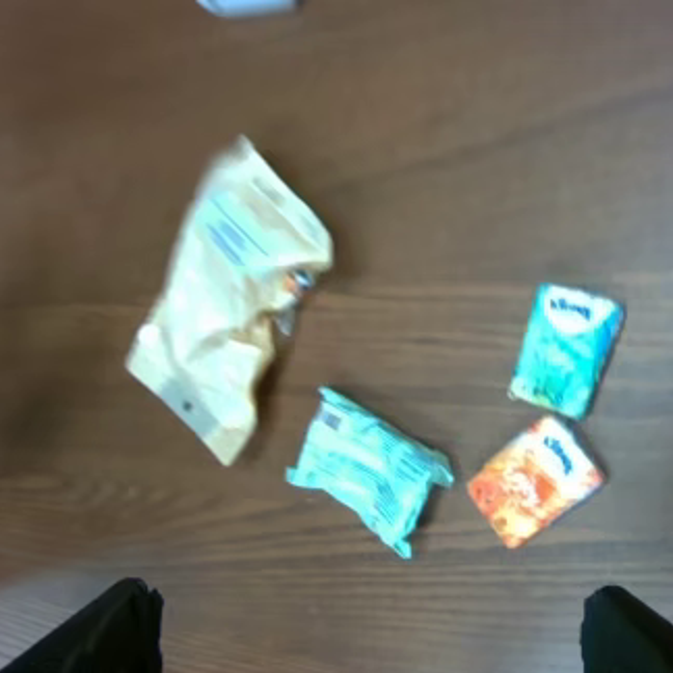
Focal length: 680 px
Along the camera's left-right direction, which way would the teal packet at pixel (364, 464) have to move to get closer to the beige pouch: right or left? -> left
Reading the picture like a line of English text, which of the beige pouch or the teal packet at pixel (364, 464) would you reach first? -> the beige pouch
